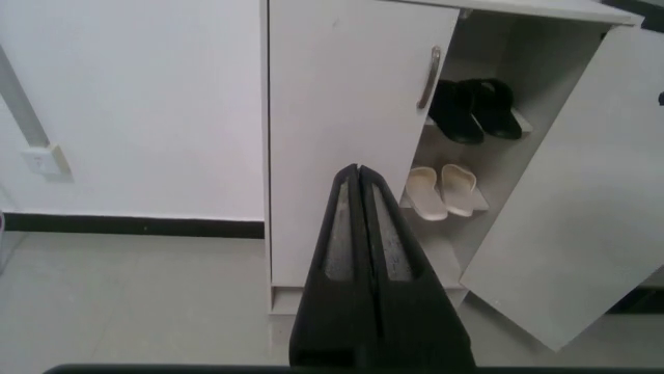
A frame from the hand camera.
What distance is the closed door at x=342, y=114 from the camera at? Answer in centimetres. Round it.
48 cm
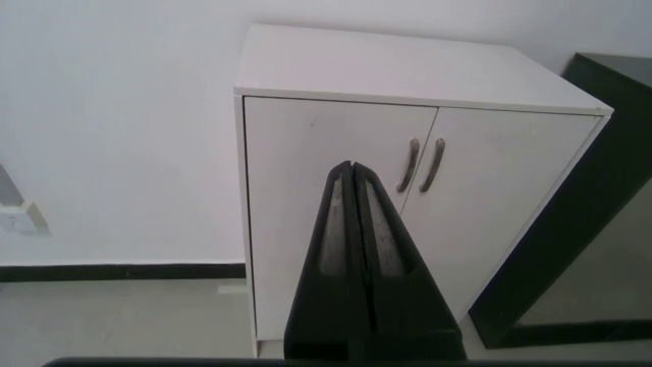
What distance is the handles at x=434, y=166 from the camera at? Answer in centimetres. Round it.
45 cm
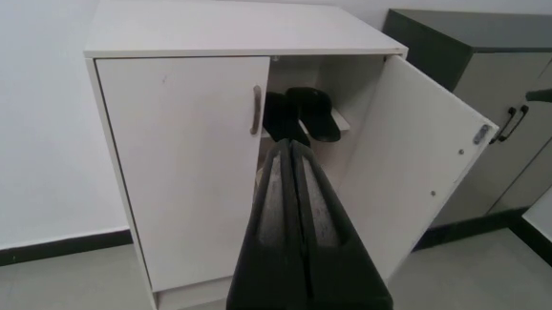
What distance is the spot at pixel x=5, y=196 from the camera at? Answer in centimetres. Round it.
75 cm
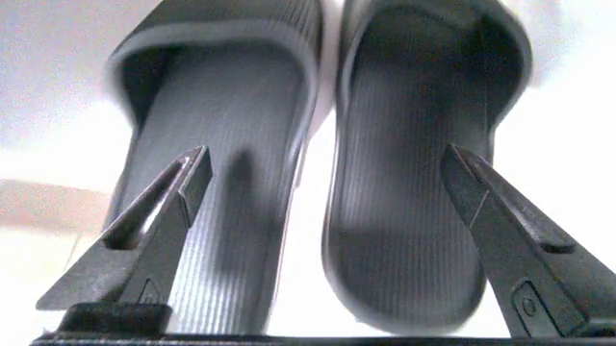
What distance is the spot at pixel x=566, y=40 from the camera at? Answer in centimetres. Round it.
21 cm
